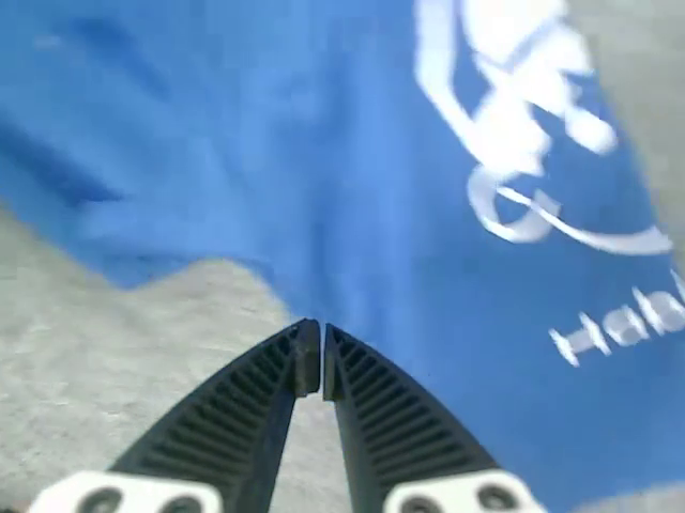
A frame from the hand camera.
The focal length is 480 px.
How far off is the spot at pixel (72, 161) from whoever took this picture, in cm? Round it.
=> 18 centimetres
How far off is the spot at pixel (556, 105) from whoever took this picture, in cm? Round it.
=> 17 centimetres
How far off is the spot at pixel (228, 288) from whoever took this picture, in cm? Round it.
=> 20 centimetres
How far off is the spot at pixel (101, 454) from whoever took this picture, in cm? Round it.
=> 24 centimetres
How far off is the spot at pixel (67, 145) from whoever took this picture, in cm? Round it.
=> 18 centimetres
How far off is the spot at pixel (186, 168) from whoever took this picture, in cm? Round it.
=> 18 centimetres
